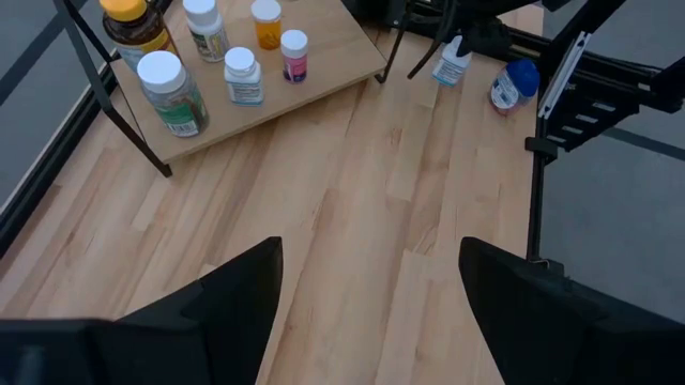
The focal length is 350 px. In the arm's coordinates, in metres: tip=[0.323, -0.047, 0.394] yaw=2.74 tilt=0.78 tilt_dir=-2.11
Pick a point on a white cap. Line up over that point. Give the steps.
White cap: pixel (161, 67)
Going straight down, the gripper lands at: (313, 329)
Offset right in the image ≈ -0.199 m
Offset up in the image ≈ 0.277 m
Image right, in the arm's axes = (cos(yaw), sin(yaw)) = (cos(2.74), sin(2.74)) = (-0.920, 0.391)
Image up, in the arm's axes = (-sin(yaw), cos(yaw)) = (-0.391, -0.920)
Move = offset right × image right + offset up × image up = -0.199 × (-0.920, 0.391) + 0.277 × (-0.391, -0.920) = (0.075, -0.333) m
Goal = tip + move = (0.323, -0.047) + (0.075, -0.333) = (0.398, -0.380) m
Distance to move = √(0.075² + (-0.333)²) = 0.341 m
Lined up before the move (within 0.02 m)? 0.341 ≥ 0.02, so no
